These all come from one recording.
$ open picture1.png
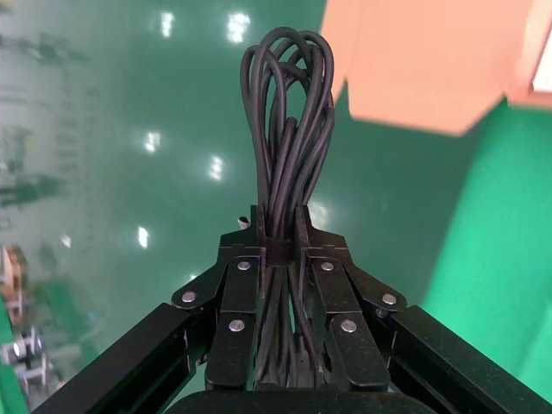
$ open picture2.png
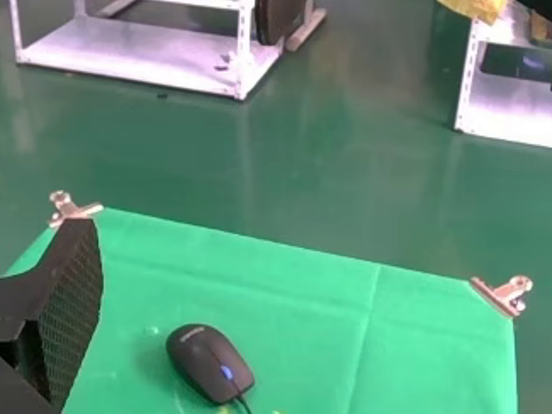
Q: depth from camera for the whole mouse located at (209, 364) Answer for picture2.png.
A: 72.2 cm
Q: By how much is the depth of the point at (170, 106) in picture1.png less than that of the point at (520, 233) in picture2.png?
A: 142.0 cm
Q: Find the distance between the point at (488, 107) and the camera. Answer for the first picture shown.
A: 40.2 cm
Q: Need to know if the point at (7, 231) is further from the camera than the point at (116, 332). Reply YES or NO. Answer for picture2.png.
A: YES
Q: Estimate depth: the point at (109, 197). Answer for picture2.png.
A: 234.1 cm
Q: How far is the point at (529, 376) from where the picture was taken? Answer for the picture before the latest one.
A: 40.7 cm
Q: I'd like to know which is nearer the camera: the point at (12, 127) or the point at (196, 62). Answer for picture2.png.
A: the point at (12, 127)
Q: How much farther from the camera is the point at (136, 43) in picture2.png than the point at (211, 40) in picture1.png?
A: 255.0 cm
